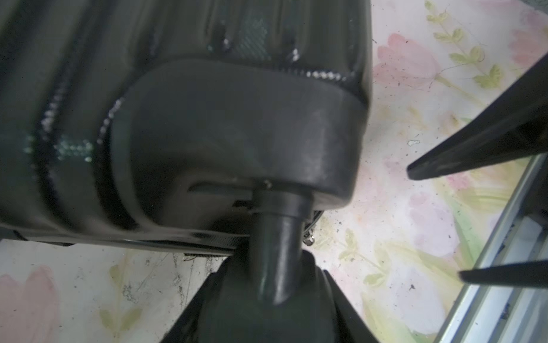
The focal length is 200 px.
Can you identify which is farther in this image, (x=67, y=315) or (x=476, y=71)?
(x=476, y=71)

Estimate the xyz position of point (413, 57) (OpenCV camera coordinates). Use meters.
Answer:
(0.226, -0.173, 0.327)

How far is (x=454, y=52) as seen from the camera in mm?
330

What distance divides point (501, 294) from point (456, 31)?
372 mm

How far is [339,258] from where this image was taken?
24.7cm

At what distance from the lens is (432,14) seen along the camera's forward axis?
351 millimetres

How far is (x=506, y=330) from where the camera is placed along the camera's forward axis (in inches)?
8.94

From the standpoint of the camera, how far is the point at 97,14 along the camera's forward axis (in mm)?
54

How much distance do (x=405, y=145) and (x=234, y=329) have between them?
31.4 centimetres

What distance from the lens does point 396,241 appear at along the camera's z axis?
25.3 cm

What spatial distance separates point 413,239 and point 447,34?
329 mm

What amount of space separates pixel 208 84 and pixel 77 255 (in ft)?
1.064

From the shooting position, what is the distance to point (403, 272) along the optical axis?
0.244 metres

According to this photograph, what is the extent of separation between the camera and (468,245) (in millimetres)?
252

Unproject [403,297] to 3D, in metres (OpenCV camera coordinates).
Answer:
(0.151, 0.138, 0.237)

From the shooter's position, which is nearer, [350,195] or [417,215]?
[350,195]

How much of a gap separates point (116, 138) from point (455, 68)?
0.450 m

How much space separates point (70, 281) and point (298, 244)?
0.329 metres

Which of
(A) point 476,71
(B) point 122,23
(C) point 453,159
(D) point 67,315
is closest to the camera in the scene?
(B) point 122,23

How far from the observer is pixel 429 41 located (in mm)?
335

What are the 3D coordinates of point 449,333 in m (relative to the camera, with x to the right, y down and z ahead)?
(0.196, 0.170, 0.228)

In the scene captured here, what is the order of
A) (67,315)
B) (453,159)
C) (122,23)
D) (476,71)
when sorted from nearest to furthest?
(122,23), (453,159), (67,315), (476,71)

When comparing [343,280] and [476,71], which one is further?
[476,71]
